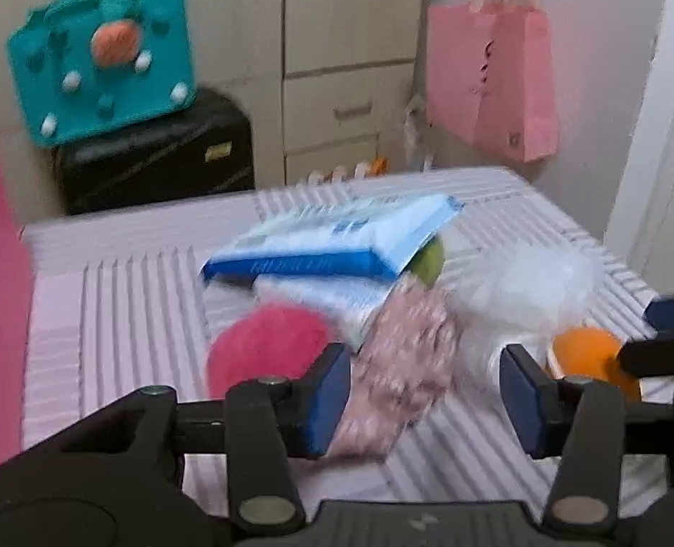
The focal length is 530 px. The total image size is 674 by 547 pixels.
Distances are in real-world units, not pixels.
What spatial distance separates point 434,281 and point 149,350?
164 mm

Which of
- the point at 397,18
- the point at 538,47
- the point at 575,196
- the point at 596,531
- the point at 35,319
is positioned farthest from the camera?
the point at 397,18

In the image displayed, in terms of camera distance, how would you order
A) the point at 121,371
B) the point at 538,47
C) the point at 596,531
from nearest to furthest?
the point at 596,531
the point at 121,371
the point at 538,47

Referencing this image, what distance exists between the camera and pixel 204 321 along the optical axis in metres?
0.29

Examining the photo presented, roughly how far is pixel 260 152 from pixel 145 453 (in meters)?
1.16

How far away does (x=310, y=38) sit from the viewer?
1.08 m

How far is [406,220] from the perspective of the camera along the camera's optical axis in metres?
0.26

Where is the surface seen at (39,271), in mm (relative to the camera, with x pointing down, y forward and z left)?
(2, 315, 199)

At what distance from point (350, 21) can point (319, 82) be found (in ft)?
0.51

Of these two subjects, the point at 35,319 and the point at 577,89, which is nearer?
the point at 35,319

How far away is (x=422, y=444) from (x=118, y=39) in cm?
74.0

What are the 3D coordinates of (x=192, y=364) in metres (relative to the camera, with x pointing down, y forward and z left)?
(0.046, 0.262, 0.074)

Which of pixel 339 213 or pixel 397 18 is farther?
pixel 397 18

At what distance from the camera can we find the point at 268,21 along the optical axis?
1015 millimetres

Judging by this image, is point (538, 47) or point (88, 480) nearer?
point (88, 480)

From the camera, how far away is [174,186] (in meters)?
0.88

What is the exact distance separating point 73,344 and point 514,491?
0.764 ft

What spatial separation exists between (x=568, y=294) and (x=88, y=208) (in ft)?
2.63

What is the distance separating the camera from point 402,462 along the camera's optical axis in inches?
8.62

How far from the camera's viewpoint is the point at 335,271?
0.26 meters

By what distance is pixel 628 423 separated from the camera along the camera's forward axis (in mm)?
87

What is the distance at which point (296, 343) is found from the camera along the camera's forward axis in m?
0.21

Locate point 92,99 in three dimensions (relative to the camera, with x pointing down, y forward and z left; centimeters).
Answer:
(-26.8, 76.7, 40.5)
